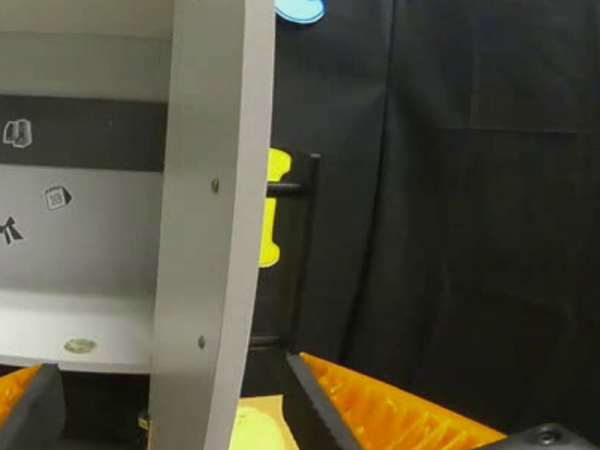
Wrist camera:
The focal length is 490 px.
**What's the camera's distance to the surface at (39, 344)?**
Approximately 50 cm

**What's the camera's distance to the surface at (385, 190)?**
Approximately 124 cm

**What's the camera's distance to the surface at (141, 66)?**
Approximately 70 cm

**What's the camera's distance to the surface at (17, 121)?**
Approximately 64 cm

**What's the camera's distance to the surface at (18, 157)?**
Approximately 65 cm

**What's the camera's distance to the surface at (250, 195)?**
Approximately 21 cm

